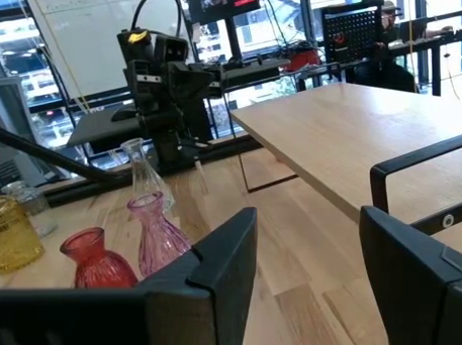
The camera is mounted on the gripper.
Distance and direction, both horizontal and vertical, from the gripper's aim to the red vase at <103, 272>? Reply in plain English.
You'd go 170 millimetres left and 140 millimetres down.
Forward gap along the gripper's axis between gripper tips and the red vase at <103, 272>? Reply in plain English.
About 145 millimetres along the axis.
